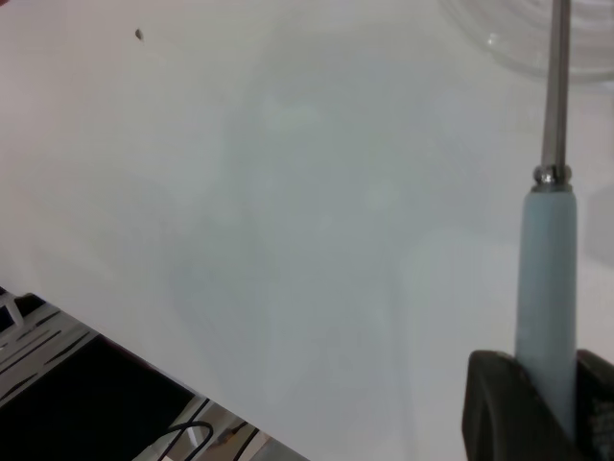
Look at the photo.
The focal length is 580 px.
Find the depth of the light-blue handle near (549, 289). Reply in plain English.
The light-blue handle near (549, 289) sits 111 millimetres from the camera.
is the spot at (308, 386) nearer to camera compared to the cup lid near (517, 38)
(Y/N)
N
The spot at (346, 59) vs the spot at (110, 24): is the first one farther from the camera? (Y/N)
N
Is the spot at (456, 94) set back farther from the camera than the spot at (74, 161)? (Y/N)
N
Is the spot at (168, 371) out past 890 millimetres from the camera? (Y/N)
N
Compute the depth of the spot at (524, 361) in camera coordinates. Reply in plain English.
In this image, the depth of the spot at (524, 361) is roughly 112 millimetres.
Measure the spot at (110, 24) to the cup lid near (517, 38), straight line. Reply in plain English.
Going straight from the spot at (110, 24) to the cup lid near (517, 38) covers 169 millimetres.
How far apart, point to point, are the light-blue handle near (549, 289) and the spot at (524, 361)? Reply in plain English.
The straight-line distance between the light-blue handle near (549, 289) and the spot at (524, 361) is 14 millimetres.
